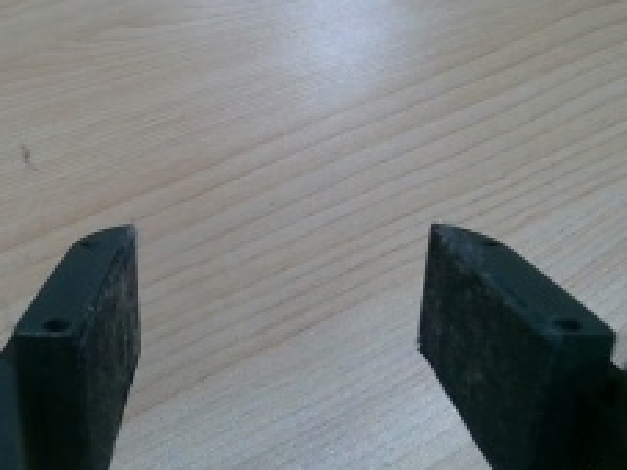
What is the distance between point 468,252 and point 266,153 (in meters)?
0.14

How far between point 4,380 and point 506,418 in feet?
0.21

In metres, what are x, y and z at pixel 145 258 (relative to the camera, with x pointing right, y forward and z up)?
(-0.055, 0.191, -0.008)

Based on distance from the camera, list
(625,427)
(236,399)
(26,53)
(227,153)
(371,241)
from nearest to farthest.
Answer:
1. (625,427)
2. (236,399)
3. (371,241)
4. (227,153)
5. (26,53)

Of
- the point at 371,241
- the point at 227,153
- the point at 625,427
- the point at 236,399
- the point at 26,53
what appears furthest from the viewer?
the point at 26,53

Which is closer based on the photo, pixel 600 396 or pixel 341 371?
pixel 600 396

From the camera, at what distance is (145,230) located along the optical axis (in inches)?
7.78

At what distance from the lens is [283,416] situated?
16.2cm

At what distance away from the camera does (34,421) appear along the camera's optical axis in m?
0.07

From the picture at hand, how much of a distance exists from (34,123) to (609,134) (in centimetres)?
21.8

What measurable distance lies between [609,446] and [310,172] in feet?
0.51

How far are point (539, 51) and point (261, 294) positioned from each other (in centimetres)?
16.5

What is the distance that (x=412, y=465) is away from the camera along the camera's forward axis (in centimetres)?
15.7

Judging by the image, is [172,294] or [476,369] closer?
[476,369]

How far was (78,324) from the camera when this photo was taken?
2.78 inches

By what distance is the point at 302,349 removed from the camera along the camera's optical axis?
0.573 ft

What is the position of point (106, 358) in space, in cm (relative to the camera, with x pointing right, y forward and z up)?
(-2.9, 8.1, -1.7)

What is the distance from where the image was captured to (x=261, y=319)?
0.18 meters

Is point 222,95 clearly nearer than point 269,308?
No

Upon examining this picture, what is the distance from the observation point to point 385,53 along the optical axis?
261mm

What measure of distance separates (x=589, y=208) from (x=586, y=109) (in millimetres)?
51

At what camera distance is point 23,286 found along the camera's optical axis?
18.1 centimetres

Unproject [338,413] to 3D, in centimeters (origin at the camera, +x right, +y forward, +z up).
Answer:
(0.6, 16.4, -4.8)
